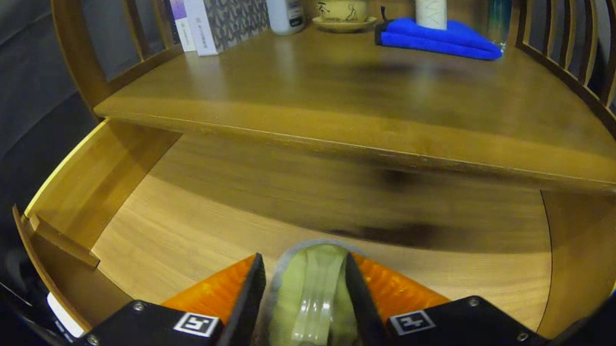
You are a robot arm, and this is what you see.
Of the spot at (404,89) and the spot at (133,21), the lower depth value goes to the spot at (404,89).
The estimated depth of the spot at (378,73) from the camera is 7.1 inches.
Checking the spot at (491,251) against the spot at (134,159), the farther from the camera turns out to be the spot at (134,159).
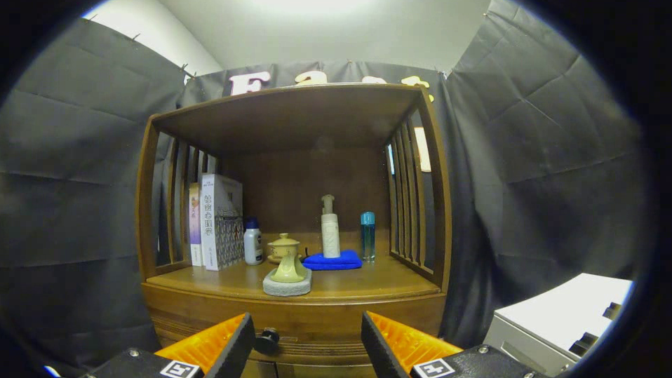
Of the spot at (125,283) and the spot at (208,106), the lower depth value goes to the spot at (208,106).
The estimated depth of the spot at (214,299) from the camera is 11.3 inches.
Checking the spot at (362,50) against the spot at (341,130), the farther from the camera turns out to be the spot at (362,50).
